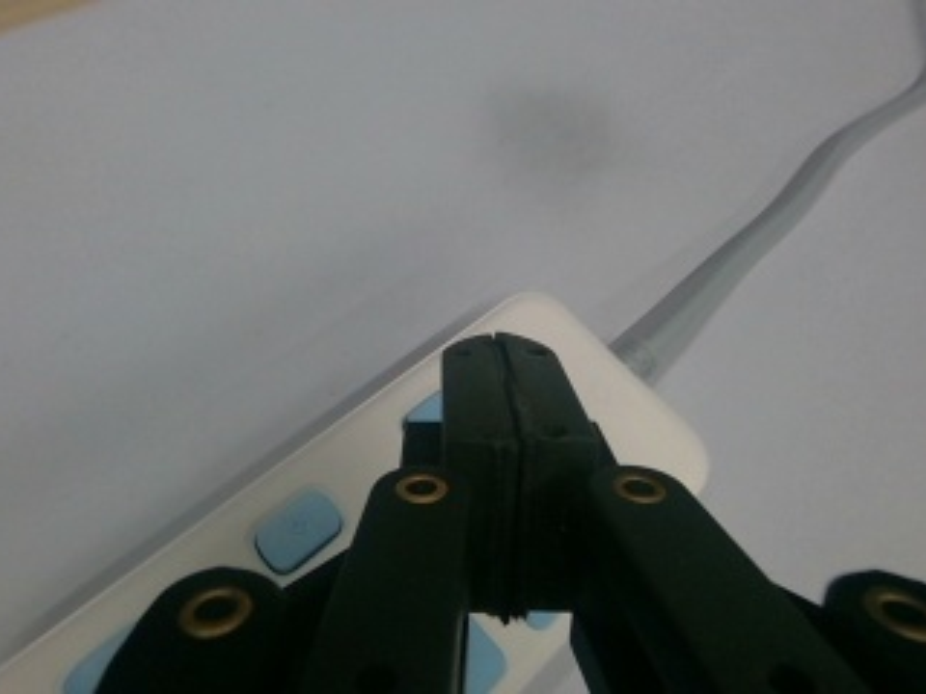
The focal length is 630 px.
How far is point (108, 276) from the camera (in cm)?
19.3
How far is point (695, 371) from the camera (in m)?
0.207
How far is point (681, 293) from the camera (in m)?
0.221
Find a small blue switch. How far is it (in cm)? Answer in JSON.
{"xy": [302, 527], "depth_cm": 13.8}
